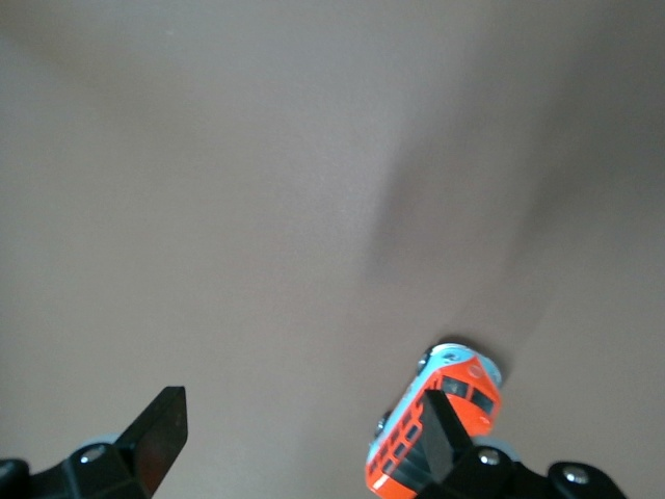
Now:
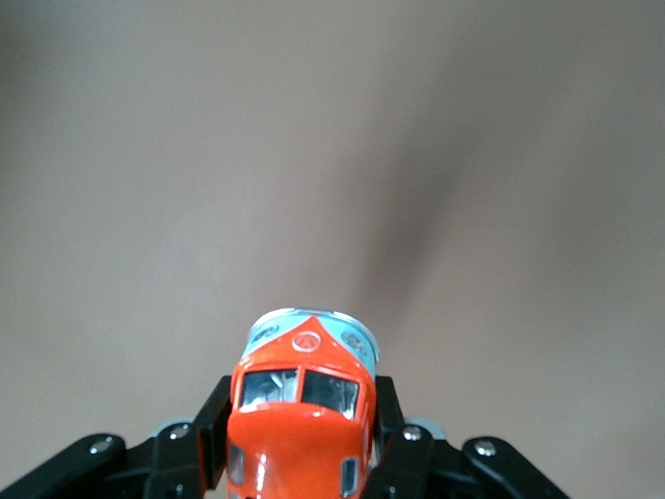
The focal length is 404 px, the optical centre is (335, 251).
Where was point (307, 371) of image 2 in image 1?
moved
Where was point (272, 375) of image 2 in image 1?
moved
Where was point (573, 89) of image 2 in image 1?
out of view
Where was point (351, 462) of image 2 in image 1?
moved
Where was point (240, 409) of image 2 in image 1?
moved
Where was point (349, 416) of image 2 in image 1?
moved
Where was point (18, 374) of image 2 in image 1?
[68, 119]
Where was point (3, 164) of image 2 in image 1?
out of view
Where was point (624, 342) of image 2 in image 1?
out of view
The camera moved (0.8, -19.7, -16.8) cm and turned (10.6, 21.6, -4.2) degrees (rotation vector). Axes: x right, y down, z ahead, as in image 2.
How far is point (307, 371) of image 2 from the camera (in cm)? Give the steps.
Match in image 1: it moved, so can't triangulate
Depth: about 12.0 cm
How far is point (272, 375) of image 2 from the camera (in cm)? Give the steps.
Match in image 1: it moved, so can't triangulate
Depth: about 12.0 cm
